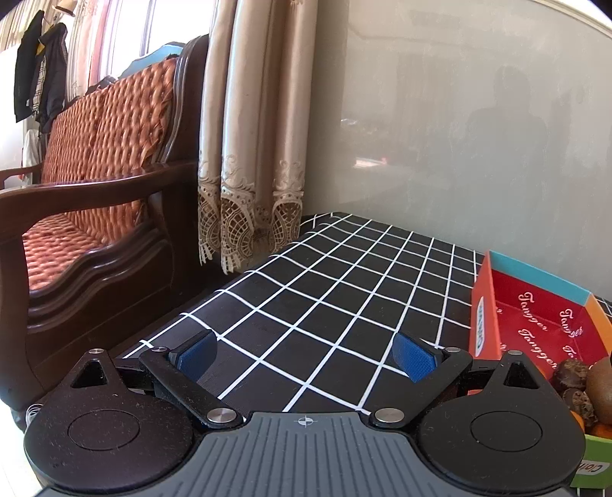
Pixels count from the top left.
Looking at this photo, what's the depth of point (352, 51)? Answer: around 441 mm
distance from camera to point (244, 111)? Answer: around 434 mm
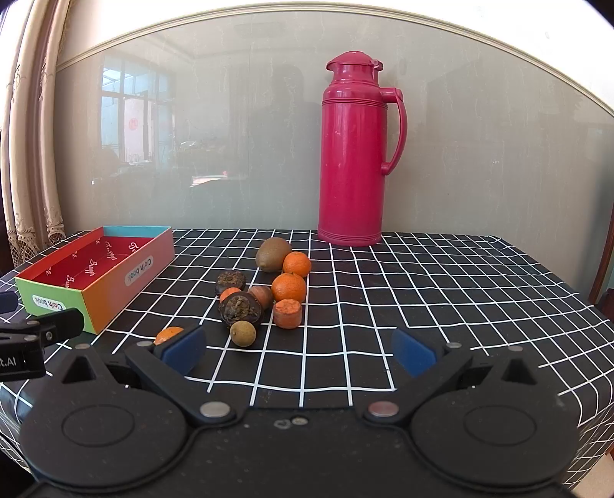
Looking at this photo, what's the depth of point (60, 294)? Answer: around 235 mm
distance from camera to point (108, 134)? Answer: around 581 mm
